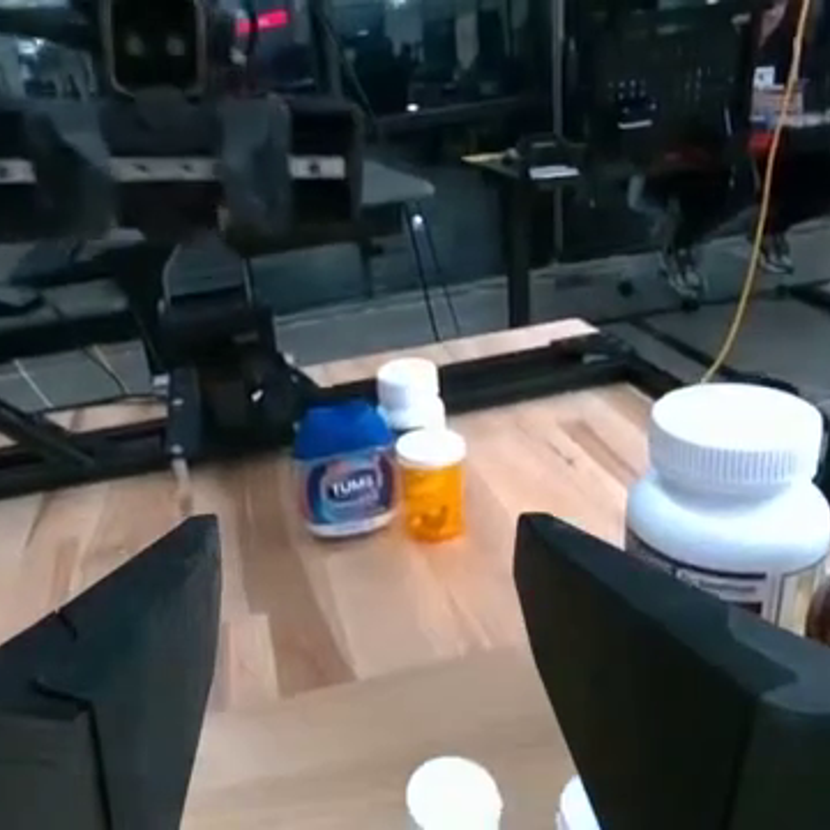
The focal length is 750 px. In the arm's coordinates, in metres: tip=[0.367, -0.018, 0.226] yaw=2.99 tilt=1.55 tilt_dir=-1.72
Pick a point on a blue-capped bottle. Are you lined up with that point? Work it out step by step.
Blue-capped bottle: at (346, 471)
Going straight down, the gripper lands: below the picture
Offset right in the picture ≈ -0.007 m
Offset up in the picture ≈ 0.347 m
Picture right, in the arm's axes = (cos(yaw), sin(yaw)) = (cos(2.99), sin(2.99)) = (-0.989, 0.151)
Picture up, in the arm's axes = (-sin(yaw), cos(yaw)) = (-0.151, -0.989)
Move = offset right · picture right + offset up · picture up = -0.007 · (-0.989, 0.151) + 0.347 · (-0.151, -0.989) = (-0.045, -0.344) m
Target = tip + move = (0.367, -0.018) + (-0.045, -0.344) = (0.322, -0.362) m
Distance to move = √((-0.045)² + (-0.344)²) = 0.347 m
Lined up (within 0.02 m)? 0.347 ≥ 0.02, so no
